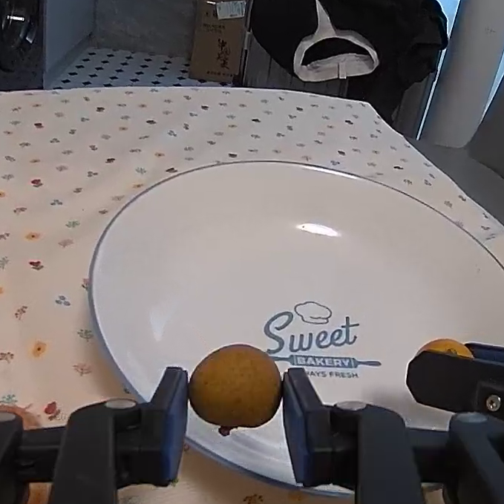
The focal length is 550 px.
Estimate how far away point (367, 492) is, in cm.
7.2
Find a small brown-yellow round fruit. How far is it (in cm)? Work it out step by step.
Position in the image: (237, 378)
Edges: (225, 347), (243, 427)
Apparent size = √((243 - 225)² + (427 - 347)²) = 82 px
Physical size ≈ 2.2 cm
Distance from the camera = focal length × physical size / apparent size = 550 × 2.2 / 82 = 14.8 cm
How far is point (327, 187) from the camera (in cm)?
31.5
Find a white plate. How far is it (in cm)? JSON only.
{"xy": [336, 272], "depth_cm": 29.6}
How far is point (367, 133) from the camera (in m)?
0.47
